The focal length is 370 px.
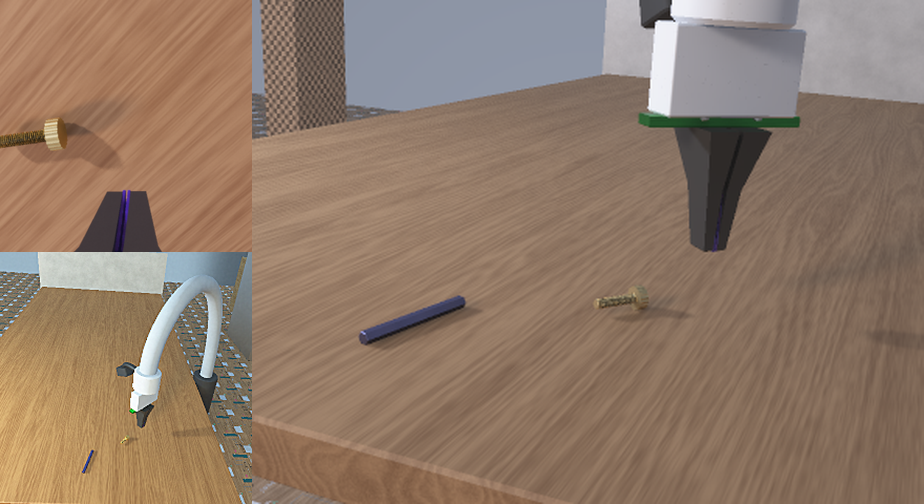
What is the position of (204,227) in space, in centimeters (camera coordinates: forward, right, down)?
(19.0, 4.0, 5.2)

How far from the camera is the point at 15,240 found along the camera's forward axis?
0.656 feet

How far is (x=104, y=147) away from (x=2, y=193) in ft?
0.188

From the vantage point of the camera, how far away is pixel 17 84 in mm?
170

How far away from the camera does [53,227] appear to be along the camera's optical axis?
0.196m

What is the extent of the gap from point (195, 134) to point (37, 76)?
0.076 m

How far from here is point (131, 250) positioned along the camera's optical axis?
100 millimetres

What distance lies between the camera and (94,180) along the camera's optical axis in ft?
0.605

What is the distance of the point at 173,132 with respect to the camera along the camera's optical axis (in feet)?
0.566

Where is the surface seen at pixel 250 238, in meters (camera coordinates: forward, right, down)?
(0.190, 0.065, 0.059)

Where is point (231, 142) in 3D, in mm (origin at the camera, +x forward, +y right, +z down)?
(172, 50, 8)

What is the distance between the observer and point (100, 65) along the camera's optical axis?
0.164m

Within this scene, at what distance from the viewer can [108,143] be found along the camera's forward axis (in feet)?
0.580

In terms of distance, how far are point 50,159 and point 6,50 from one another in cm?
5.4

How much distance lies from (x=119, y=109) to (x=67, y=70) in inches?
1.14

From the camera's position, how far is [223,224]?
18.8 cm
